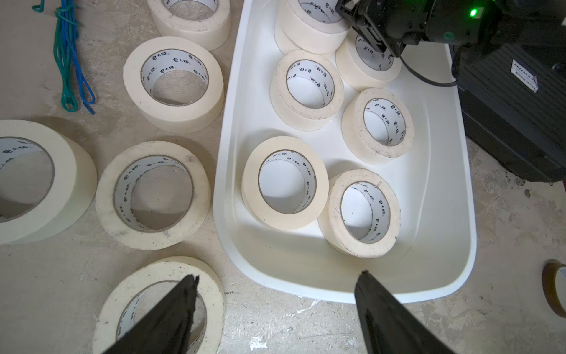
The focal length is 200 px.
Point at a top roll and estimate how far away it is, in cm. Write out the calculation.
Location: (207, 32)
Opposite edges: (156, 25), (230, 25)
Size in pixels = 230 - 156 = 74 px
True size ≈ 10.3 cm
Depth = focal length * true size / size in pixels = 200 * 10.3 / 74 = 27.8 cm
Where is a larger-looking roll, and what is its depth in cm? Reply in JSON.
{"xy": [148, 284], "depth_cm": 20.0}
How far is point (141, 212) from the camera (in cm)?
24.2
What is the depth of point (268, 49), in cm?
33.8
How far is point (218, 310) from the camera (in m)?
0.209
